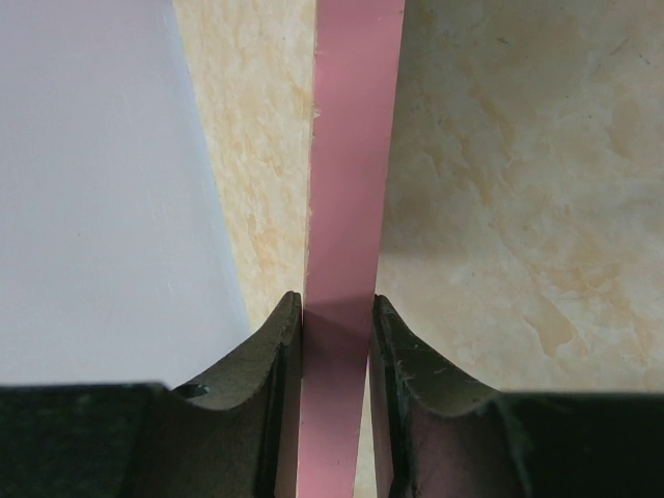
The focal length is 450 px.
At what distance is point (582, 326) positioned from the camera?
28.0cm

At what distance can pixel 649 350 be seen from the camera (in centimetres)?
25.2

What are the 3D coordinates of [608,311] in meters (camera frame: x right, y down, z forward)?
(0.167, 0.038, 0.265)

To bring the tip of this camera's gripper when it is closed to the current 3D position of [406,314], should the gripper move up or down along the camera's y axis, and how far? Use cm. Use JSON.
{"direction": "down", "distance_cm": 4.0}

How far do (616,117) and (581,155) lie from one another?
0.027 m

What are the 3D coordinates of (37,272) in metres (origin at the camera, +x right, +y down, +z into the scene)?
(-0.360, 0.029, 0.551)

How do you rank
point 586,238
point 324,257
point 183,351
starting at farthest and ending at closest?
point 183,351
point 586,238
point 324,257

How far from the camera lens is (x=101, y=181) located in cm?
60.3

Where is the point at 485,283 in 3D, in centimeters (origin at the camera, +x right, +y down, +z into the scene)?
(11.4, 2.6, 33.1)

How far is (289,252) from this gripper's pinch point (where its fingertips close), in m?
0.391

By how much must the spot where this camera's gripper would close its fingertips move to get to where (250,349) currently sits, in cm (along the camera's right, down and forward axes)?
(-2.0, 0.3, -5.0)

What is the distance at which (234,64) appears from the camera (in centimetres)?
55.4

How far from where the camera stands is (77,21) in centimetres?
60.9

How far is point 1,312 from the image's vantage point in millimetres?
526

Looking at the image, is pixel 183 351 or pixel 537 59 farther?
pixel 183 351

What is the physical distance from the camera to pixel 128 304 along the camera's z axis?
0.604m

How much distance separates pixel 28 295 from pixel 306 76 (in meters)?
0.421

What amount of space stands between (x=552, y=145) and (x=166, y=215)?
52.9 cm

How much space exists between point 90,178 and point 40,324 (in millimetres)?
194

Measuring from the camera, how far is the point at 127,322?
1.970 feet

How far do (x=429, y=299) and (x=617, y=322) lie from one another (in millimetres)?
145

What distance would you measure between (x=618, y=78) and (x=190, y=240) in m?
0.564

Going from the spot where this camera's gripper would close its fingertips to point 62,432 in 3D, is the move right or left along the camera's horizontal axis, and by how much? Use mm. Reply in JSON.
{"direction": "left", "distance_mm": 22}

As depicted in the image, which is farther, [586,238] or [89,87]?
[89,87]

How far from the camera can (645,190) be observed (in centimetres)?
23.8

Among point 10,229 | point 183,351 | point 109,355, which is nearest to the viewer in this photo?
point 10,229

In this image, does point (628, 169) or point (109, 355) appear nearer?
point (628, 169)
